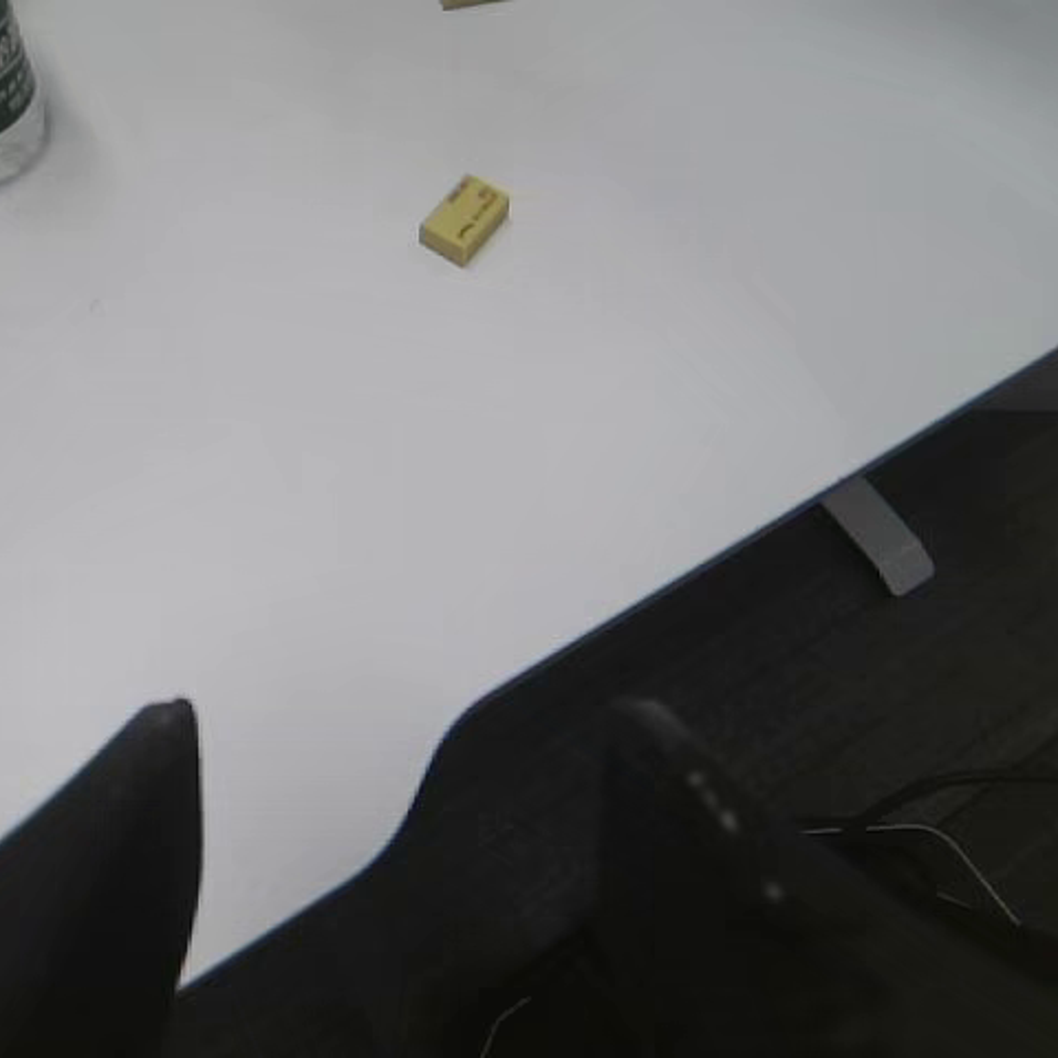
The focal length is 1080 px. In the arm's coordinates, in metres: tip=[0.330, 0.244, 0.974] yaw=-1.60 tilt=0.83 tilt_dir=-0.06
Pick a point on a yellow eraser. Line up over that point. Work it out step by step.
Yellow eraser: pixel (472, 210)
Where the gripper would land: (339, 1001)
Gap right in the image ≈ 0.039 m
Gap up in the image ≈ 0.250 m
Image right, in the arm's axes = (cos(yaw), sin(yaw)) = (cos(-1.60), sin(-1.60)) = (-0.029, -1.000)
Image up, in the arm's axes = (-sin(yaw), cos(yaw)) = (1.000, -0.029)
Move = gap right × image right + gap up × image up = 0.039 × (-0.029, -1.000) + 0.250 × (1.000, -0.029) = (0.249, -0.046) m
Goal = tip + move = (0.330, 0.244) + (0.249, -0.046) = (0.579, 0.198) m
Distance to move = √(0.249² + (-0.046)²) = 0.253 m
Lined up before the move (within 0.02 m)? 0.253 ≥ 0.02, so no
